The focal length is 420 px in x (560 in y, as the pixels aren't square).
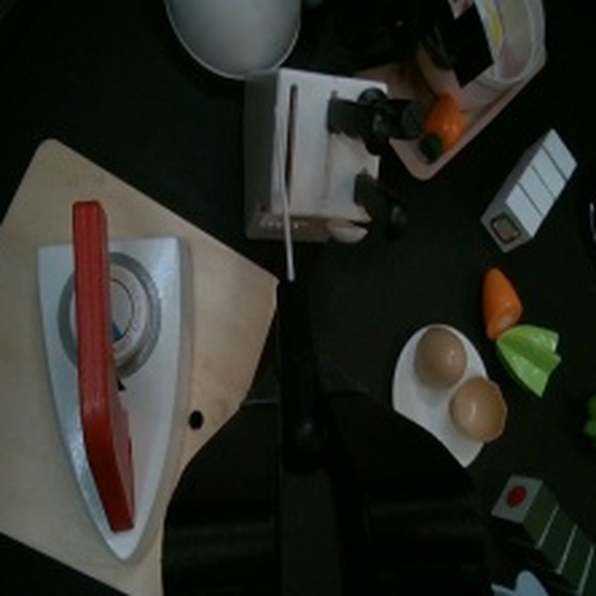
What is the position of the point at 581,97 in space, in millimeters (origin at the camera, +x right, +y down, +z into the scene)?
(318, -169, 483)

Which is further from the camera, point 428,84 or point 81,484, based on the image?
point 428,84

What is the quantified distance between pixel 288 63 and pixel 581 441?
0.401 metres

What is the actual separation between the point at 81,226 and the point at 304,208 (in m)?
0.140

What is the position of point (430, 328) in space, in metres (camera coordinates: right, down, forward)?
(0.118, 0.021, 0.375)

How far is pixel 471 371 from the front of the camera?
0.391 metres

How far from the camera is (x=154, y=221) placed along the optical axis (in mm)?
238

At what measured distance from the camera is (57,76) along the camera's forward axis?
348 mm

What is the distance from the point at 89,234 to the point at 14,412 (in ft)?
0.332

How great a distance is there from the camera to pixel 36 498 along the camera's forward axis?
8.00 inches

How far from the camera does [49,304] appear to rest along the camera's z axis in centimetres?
19.6

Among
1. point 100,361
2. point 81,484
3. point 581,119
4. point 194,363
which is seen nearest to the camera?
point 100,361

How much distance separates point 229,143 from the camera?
1.234 feet

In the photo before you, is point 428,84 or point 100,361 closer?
point 100,361

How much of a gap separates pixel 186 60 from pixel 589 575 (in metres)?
0.485

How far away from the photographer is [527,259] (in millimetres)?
435

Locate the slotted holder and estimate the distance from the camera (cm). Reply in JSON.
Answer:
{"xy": [334, 162], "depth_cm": 26.2}

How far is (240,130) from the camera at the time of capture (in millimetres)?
380
